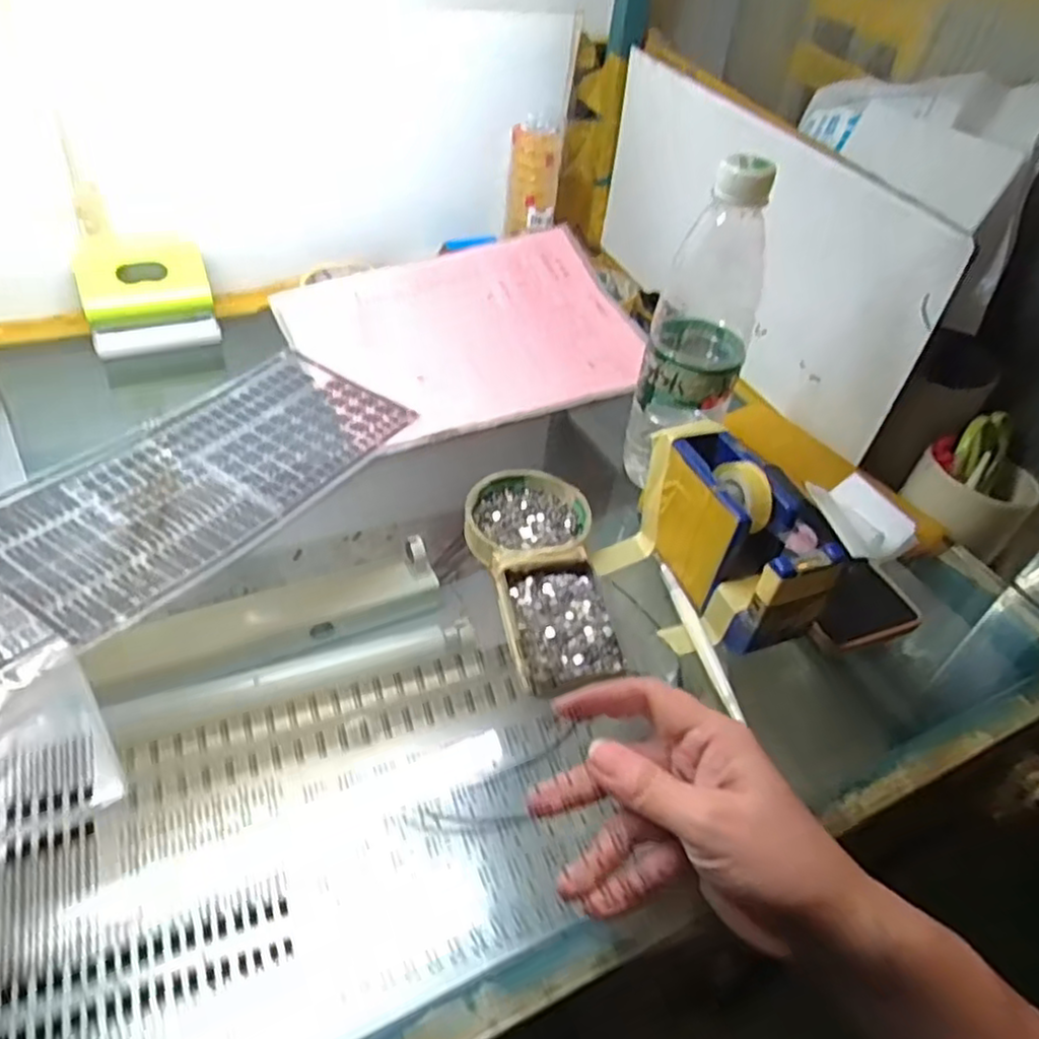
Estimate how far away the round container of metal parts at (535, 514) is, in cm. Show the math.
Opposite edges: (463, 520), (591, 520)
Physical size ≈ 8.7 cm
Size in the image = 591 - 463 = 128 px
Focal length ≈ 730 px
Distance from the camera = focal length * physical size / size in the image = 730 * 8.7 / 128 = 49.6 cm
